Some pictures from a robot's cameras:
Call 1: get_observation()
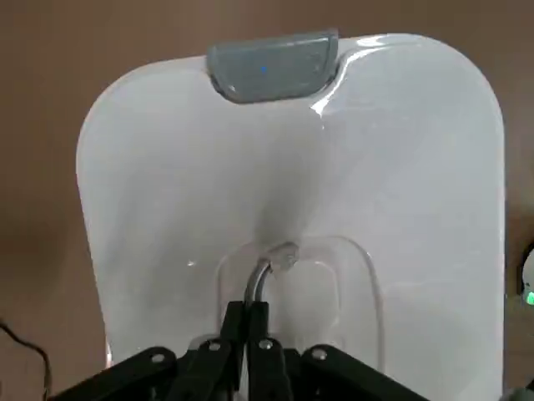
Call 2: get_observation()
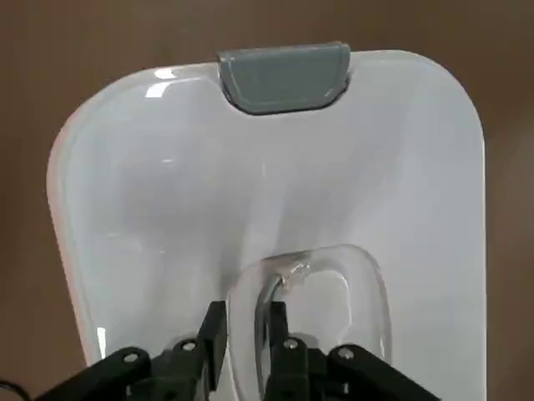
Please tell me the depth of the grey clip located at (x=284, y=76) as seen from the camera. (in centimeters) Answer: 15.6cm or so.
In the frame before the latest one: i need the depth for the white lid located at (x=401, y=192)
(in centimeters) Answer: I'd estimate 18.0cm.
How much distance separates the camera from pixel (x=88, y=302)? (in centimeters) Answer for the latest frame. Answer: The camera is 15.4cm from pixel (x=88, y=302).
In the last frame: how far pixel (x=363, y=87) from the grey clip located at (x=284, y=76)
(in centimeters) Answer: 4.1cm or so.
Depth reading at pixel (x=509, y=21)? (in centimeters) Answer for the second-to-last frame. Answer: Approximately 43.5cm.
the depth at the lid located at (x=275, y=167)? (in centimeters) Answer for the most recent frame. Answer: 16.2cm.
